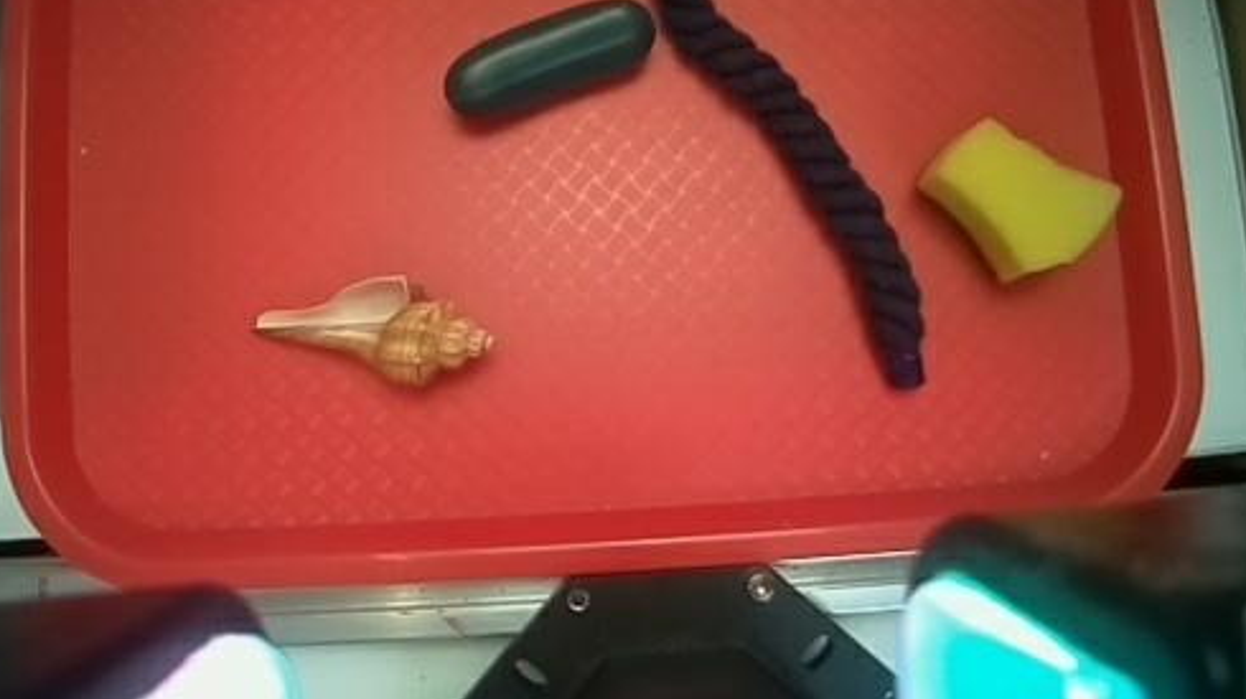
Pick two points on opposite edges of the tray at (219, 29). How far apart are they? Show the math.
Physical size ≈ 41.7 cm
Opposite edges: (2, 176), (1168, 114)
Size in the image = √((1168 − 2)² + (176 − 114)²) = 1168 px
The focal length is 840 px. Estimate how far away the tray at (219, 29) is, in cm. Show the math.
Distance = focal length × physical size / size in the image = 840 × 41.7 / 1168 = 30.0 cm
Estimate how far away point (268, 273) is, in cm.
29.6
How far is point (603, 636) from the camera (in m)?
0.27
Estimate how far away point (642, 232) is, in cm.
30.2
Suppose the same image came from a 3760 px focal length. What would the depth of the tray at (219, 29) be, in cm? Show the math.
Distance = focal length × physical size / size in the image = 3760 × 41.7 / 1168 = 134.2 cm
